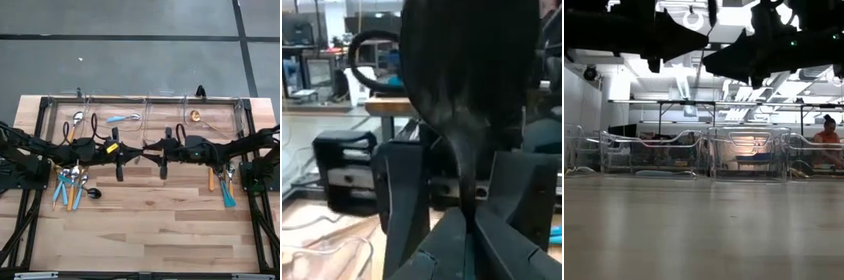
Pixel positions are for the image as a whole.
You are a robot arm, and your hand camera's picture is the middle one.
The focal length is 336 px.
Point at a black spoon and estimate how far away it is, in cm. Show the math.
Location: (465, 70)
Opposite edges: (409, 97), (525, 97)
Span in the image = 525 - 409 = 116 px
True span ≈ 3.6 cm
Depth = focal length · true span / span in the image = 336 · 3.6 / 116 = 10.4 cm
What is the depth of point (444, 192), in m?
0.193
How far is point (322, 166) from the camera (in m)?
0.207
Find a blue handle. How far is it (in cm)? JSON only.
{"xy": [465, 200], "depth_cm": 11.1}
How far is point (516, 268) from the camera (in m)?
0.066
